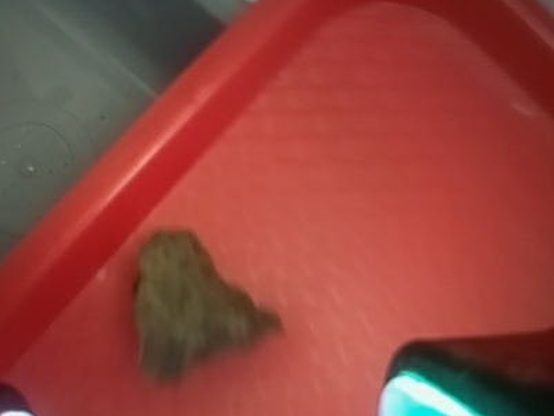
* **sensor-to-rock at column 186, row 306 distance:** 103 mm
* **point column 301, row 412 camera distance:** 129 mm
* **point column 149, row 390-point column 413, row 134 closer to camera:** Point column 149, row 390
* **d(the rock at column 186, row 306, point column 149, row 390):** 37 mm
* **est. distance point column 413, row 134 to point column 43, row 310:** 126 mm
